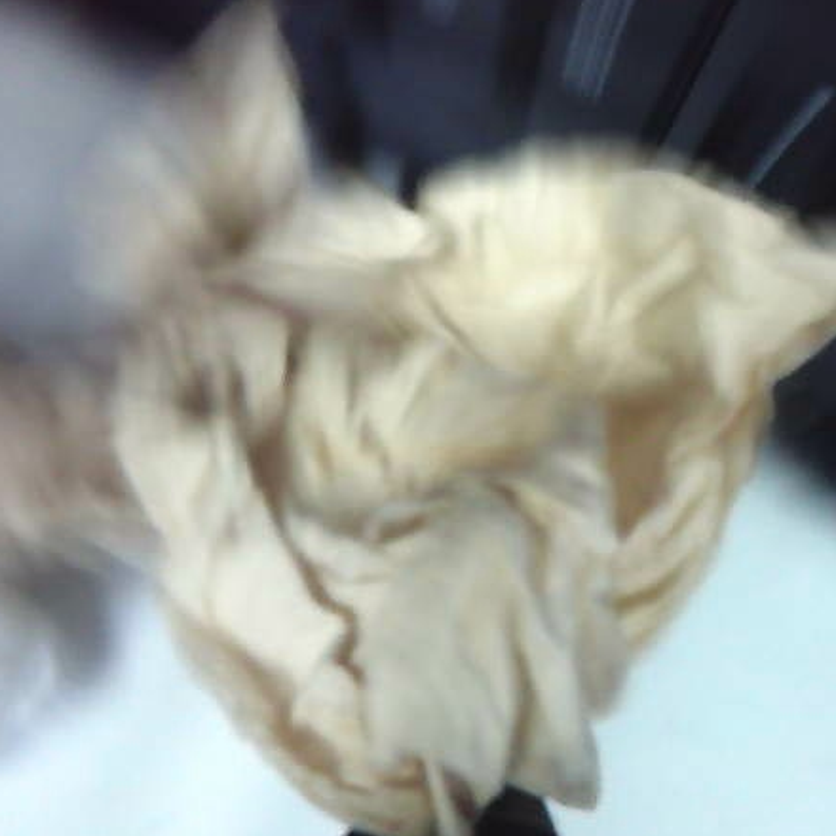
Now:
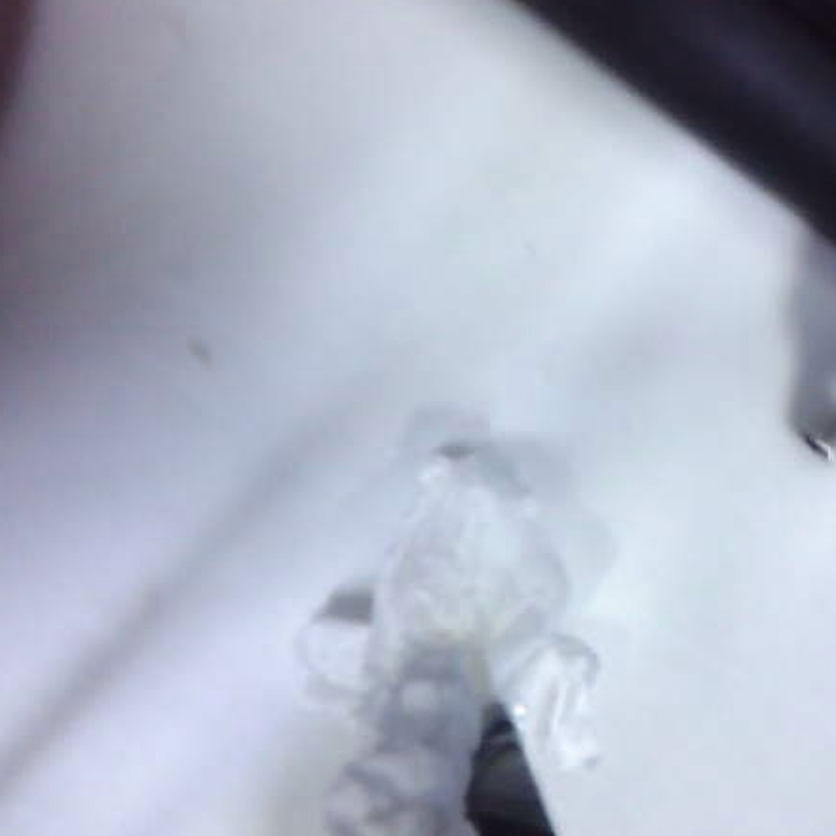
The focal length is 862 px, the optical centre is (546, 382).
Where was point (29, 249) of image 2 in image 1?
out of view
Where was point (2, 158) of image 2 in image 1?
out of view
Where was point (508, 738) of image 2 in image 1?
on the gripper
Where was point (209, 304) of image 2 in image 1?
out of view
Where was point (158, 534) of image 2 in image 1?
out of view
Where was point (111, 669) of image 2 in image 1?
out of view
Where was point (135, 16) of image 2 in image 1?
out of view
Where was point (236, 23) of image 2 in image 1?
out of view
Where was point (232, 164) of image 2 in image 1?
out of view
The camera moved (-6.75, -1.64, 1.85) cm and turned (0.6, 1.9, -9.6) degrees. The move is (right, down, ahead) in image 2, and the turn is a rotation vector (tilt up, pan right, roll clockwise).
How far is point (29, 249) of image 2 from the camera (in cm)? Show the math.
Match in image 1: out of view, so can't triangulate
Depth by eye ≈ 10.9 cm
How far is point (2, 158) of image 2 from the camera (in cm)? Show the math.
Match in image 1: out of view, so can't triangulate
Depth by eye ≈ 10.9 cm
